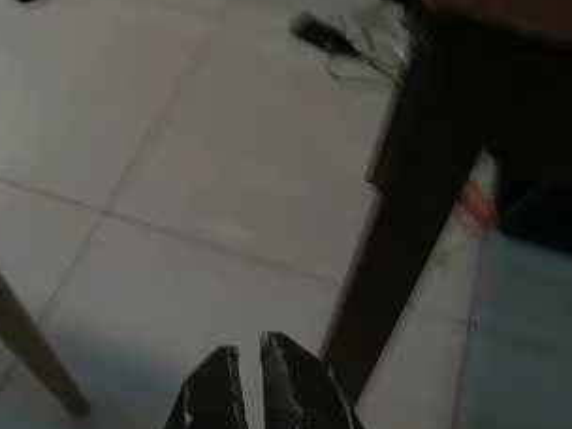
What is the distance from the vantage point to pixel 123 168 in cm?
123.1

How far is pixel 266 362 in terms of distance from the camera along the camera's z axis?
99 mm

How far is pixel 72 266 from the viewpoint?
1079 mm

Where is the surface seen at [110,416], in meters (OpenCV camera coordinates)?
(-0.217, 0.250, 0.922)

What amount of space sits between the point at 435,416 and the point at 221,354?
93.5cm

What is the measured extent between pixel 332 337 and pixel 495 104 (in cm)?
24.4

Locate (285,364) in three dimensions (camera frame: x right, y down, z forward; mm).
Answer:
(0, 18, 95)

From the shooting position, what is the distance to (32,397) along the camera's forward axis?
920 mm

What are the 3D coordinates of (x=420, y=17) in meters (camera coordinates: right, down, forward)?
(0.059, -0.087, 0.359)

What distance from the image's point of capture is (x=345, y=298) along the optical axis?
0.521 m

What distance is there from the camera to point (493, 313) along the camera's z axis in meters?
1.123

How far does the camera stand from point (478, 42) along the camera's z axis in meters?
0.347

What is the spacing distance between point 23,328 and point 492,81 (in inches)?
22.41

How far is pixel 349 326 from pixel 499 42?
0.245 meters

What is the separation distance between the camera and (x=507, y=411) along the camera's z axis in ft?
3.301

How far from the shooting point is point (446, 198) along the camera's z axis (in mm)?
422
